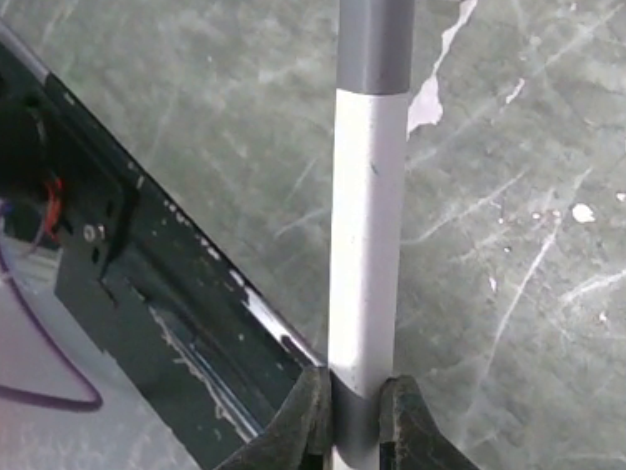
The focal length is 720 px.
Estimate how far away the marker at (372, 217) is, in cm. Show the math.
Actual size ~ 1.2 cm
Edges: (332, 215), (400, 219)
Apparent size = sqrt((400 - 332)**2 + (219 - 215)**2) = 68 px
Distance from the camera = focal length * actual size / apparent size = 720 * 1.2 / 68 = 12.7 cm
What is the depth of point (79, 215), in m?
0.450
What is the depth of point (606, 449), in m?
0.270
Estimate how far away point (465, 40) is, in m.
0.278
